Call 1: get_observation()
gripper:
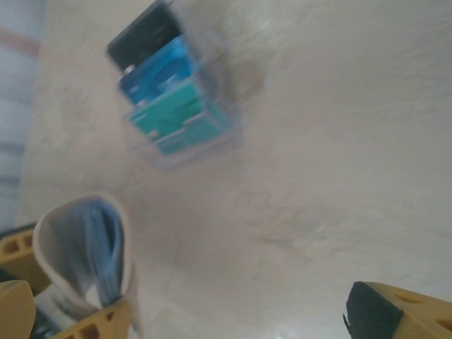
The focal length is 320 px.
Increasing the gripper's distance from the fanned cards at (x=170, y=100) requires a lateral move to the right.
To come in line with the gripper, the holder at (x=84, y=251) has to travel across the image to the right.
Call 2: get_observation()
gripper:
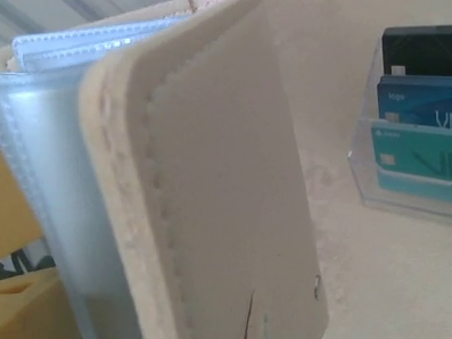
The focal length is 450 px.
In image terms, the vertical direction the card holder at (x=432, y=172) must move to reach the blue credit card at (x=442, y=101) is up.
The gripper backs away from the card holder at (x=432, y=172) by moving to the left.
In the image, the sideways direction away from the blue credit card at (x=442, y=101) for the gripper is left.
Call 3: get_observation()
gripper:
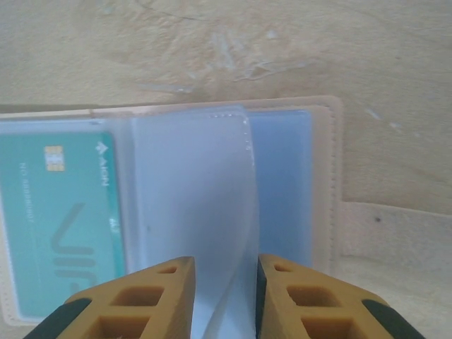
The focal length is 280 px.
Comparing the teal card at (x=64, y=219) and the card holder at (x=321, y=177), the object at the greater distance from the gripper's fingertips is the teal card.
